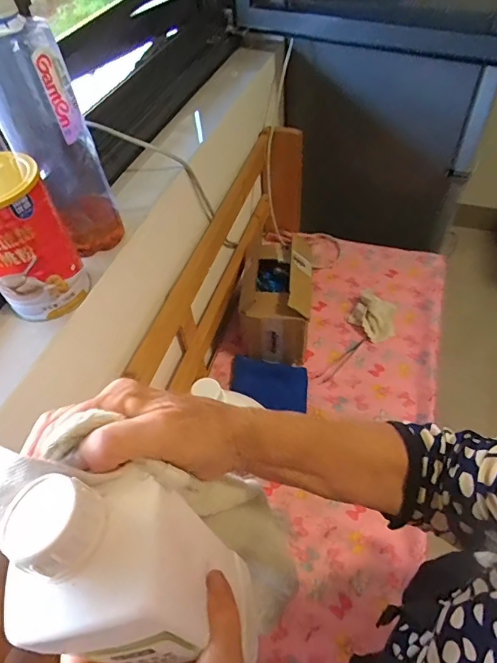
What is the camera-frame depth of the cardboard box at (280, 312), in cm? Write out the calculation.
Edges: (295, 235), (283, 364)
True size parallel to the image plane ≈ 28.9 cm
Size in pixels = sqrt((295 - 283)^2 + (364 - 235)^2) = 130 px
Focal length ≈ 440 px
Distance from the camera = focal length * true size / size in pixels = 440 * 28.9 / 130 = 97.8 cm
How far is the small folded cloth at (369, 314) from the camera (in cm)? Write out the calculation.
Edges: (352, 307), (394, 332)
True size parallel to the image plane ≈ 11.4 cm
Size in pixels = sqrt((394 - 352)^2 + (332 - 307)^2) = 49 px
Distance from the camera = focal length * true size / size in pixels = 440 * 11.4 / 49 = 102.4 cm
